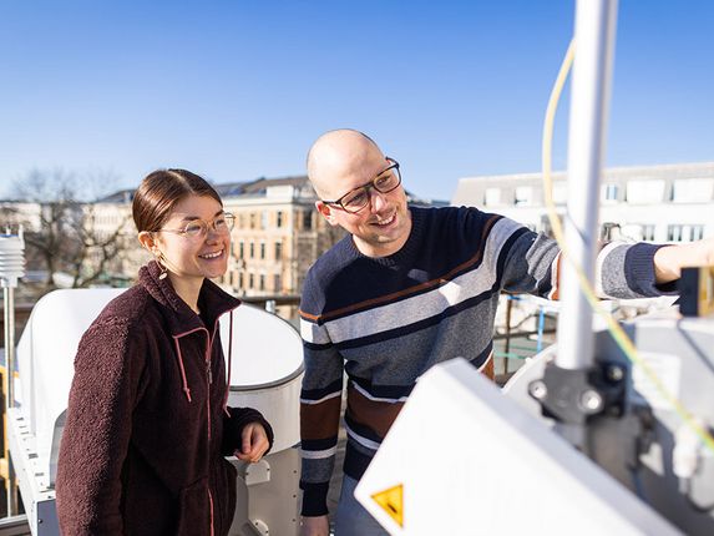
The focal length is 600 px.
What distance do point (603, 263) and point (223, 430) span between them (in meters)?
0.92

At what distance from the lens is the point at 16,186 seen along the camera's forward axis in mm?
30387

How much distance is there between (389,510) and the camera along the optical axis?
0.72 meters

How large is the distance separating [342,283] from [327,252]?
10 cm

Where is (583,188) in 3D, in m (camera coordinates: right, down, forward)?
(0.23, -0.08, 0.59)

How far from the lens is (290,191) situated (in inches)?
2034

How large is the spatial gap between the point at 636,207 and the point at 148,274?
3709cm

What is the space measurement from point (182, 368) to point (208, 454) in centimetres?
22

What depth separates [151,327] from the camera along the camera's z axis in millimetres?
1128

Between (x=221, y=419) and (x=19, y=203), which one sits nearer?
(x=221, y=419)

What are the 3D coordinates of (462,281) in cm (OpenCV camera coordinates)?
(24, 3, 136)

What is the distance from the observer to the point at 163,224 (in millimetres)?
1255

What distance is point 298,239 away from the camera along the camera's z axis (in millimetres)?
49651

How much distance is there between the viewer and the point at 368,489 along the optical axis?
736 mm

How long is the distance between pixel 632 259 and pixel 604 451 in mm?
434

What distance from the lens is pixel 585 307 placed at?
0.60 meters

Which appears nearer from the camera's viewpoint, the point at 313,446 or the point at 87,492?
the point at 87,492

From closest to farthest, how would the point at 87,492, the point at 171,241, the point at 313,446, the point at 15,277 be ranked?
the point at 87,492, the point at 171,241, the point at 313,446, the point at 15,277

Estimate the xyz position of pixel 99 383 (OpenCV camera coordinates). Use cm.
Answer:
(-44, 20, 103)

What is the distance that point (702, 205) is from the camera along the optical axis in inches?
1322

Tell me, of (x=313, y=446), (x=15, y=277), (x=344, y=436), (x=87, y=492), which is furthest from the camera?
(x=344, y=436)

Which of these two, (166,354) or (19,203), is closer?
(166,354)

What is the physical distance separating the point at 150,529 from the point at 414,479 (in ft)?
2.34
